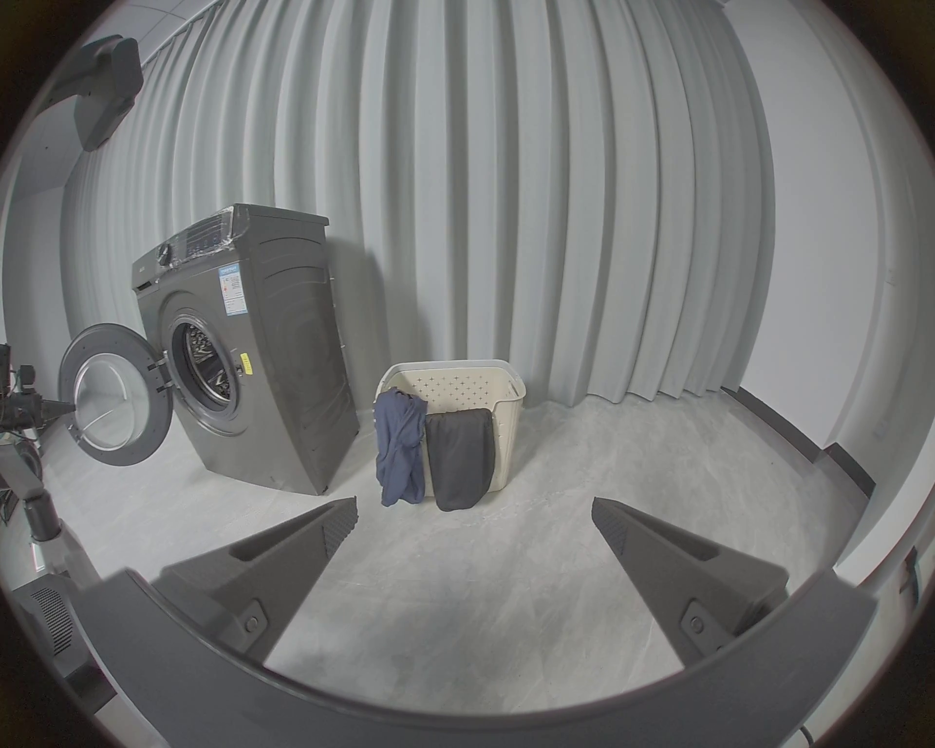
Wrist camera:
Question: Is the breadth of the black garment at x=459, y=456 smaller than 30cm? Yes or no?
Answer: Yes

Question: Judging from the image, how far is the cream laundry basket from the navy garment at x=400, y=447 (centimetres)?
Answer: Approximately 39cm

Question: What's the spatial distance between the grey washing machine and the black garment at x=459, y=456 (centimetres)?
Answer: Approximately 48cm

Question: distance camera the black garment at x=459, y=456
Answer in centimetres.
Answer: Approximately 59cm

